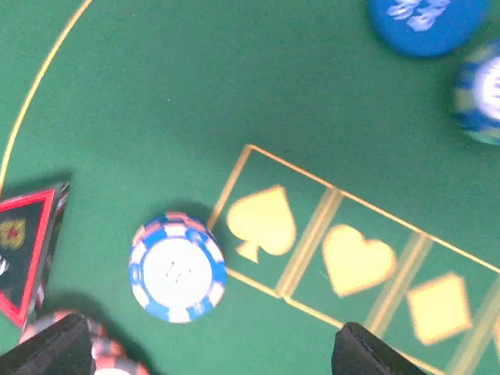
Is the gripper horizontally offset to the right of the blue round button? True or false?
false

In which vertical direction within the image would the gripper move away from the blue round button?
down

